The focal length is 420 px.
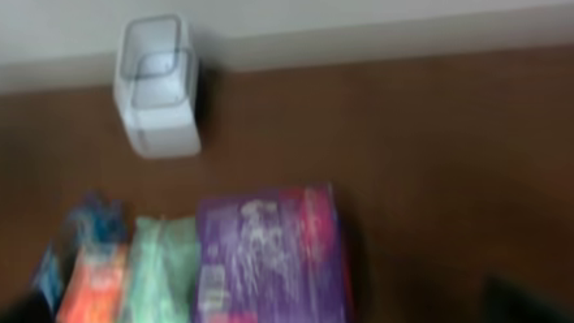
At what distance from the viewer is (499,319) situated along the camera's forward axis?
0.295 ft

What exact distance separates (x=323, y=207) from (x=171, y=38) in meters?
0.264

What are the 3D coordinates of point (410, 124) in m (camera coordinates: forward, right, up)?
(0.438, 0.124, 0.038)

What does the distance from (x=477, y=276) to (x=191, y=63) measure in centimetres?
35.2

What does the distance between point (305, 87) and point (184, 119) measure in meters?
0.143

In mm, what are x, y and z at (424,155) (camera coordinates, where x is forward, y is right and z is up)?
(413, 130, 6)

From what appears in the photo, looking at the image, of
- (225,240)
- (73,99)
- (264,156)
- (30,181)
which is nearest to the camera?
(225,240)

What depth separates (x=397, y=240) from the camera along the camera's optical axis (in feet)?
1.207

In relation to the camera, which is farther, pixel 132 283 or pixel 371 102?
pixel 371 102

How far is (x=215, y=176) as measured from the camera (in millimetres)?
436

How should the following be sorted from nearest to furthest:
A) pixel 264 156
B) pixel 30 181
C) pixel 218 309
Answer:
pixel 218 309 < pixel 264 156 < pixel 30 181

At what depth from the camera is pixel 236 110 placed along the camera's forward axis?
486 mm

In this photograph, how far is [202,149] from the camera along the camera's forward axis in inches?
18.11

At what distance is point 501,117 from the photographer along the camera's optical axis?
425 millimetres

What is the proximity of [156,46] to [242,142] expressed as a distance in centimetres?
14.5

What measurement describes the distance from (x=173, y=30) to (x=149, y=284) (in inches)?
10.90

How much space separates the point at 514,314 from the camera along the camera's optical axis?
0.084 metres

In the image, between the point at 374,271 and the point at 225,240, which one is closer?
the point at 225,240

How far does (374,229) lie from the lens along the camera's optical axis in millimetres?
377

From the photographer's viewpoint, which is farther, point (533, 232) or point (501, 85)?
point (501, 85)

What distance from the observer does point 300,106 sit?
476mm

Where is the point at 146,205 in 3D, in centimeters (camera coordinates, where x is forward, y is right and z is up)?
(42.8, -14.6, -4.5)

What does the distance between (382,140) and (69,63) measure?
1.509 feet
